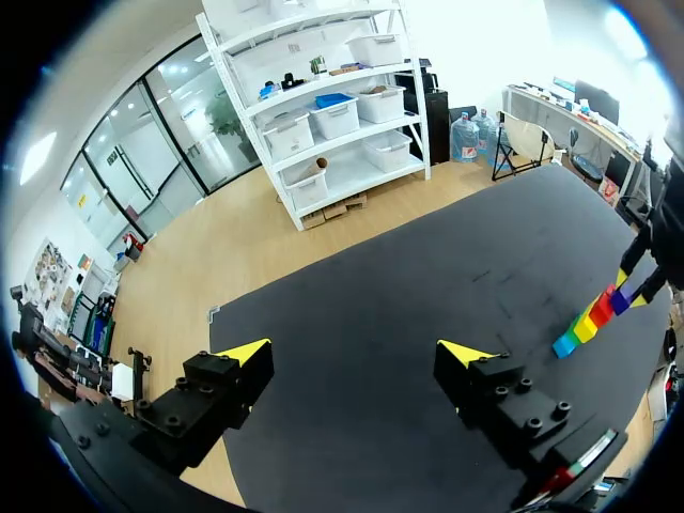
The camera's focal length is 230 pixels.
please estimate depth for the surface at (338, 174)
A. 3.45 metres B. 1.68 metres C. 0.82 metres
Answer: B.
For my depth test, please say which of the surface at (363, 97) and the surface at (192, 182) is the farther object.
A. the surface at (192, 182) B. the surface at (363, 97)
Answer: A.
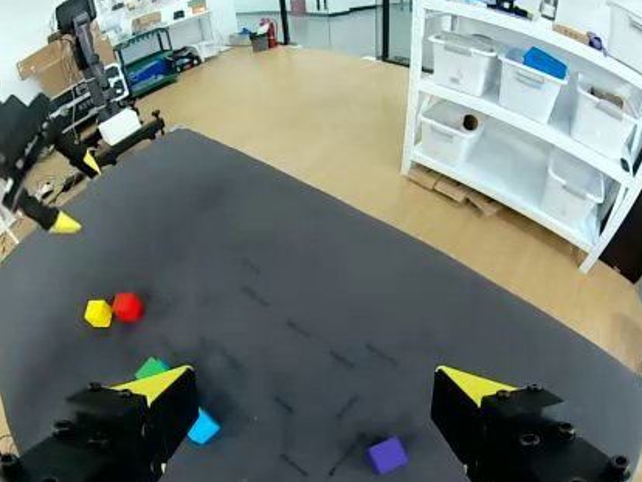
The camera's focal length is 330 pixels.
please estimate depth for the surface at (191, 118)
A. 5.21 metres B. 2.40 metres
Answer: B.
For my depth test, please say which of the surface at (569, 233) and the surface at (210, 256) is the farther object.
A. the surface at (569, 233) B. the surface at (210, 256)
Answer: A.
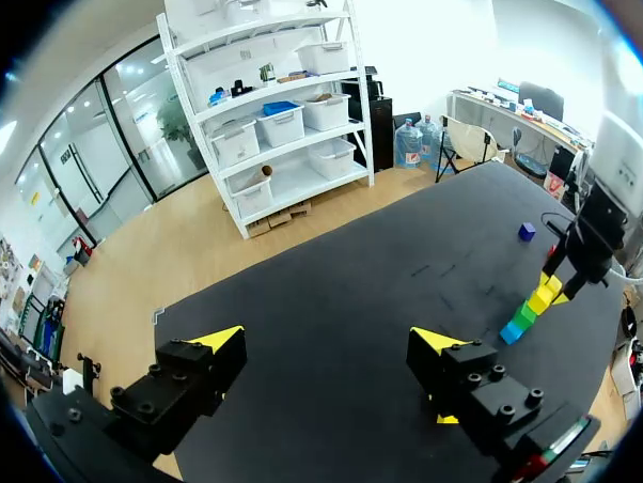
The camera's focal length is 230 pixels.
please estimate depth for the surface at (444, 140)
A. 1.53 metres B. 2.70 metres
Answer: A.
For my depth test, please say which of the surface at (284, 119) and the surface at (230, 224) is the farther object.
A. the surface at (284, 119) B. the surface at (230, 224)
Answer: B.
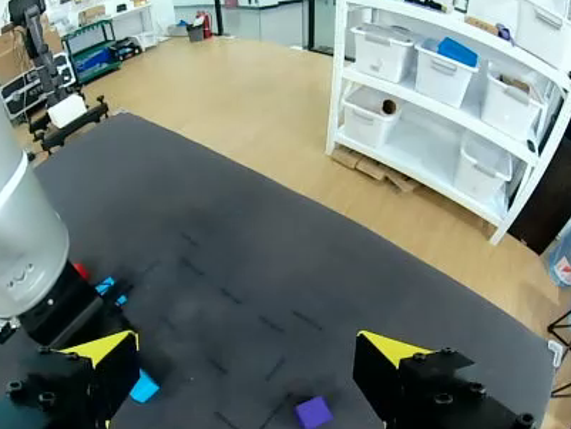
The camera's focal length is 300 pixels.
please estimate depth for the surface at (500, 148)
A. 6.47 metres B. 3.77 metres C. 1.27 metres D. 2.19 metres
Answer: C.
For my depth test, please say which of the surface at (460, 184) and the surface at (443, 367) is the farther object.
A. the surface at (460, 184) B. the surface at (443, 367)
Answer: A.
